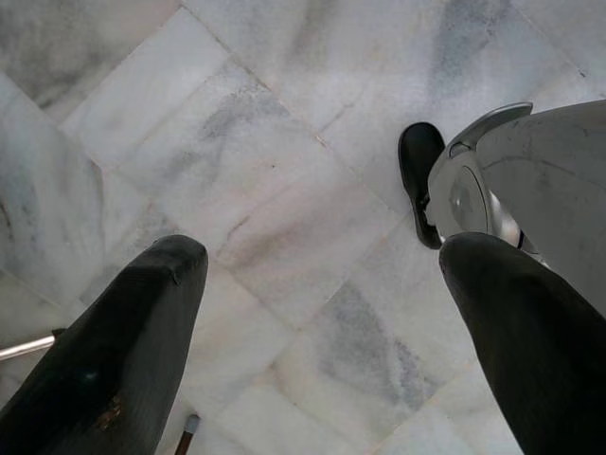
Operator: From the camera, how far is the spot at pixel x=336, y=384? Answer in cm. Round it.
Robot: 69 centimetres
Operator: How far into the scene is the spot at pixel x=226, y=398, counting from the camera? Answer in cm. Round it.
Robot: 72 centimetres
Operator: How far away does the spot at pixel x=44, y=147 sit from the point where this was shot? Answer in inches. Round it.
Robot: 26 inches
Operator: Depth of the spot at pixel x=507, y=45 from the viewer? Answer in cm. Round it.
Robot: 55 centimetres
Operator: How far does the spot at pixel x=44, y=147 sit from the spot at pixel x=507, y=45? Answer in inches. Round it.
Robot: 30 inches
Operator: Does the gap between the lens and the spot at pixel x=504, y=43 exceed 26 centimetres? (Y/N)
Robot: Y
